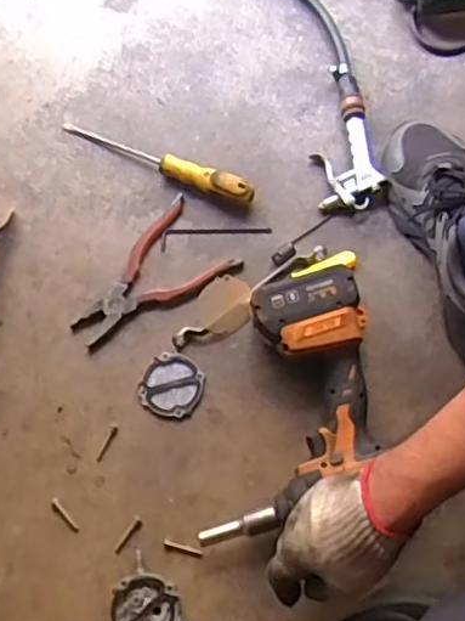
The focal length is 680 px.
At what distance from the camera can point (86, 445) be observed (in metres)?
0.731

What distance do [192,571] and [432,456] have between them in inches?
12.62

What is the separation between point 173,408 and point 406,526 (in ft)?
1.012

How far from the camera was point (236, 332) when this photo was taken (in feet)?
2.449

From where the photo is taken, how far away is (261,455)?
0.716 metres

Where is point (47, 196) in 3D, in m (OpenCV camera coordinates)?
(-0.219, -0.137, 0.822)

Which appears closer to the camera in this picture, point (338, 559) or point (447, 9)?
point (338, 559)

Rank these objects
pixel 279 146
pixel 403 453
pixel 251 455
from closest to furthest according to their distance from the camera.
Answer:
pixel 403 453, pixel 251 455, pixel 279 146

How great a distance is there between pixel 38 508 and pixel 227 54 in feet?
1.915

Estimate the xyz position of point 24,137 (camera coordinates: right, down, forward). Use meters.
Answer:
(-0.254, -0.213, 0.848)

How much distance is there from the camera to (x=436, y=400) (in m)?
0.721

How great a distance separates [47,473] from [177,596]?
18.4cm

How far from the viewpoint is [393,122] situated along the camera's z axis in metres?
0.826

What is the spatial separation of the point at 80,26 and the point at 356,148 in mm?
396

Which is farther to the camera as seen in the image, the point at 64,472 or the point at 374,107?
the point at 374,107

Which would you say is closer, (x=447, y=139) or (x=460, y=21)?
(x=447, y=139)

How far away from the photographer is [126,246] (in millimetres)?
801

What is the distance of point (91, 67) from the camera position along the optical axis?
0.866m

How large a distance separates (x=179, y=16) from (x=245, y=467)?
0.580 metres

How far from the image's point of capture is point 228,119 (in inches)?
32.94

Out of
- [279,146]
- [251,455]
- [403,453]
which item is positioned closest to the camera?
[403,453]

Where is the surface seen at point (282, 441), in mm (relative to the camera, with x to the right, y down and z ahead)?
(53, 137, 718)

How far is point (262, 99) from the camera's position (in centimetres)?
84.1
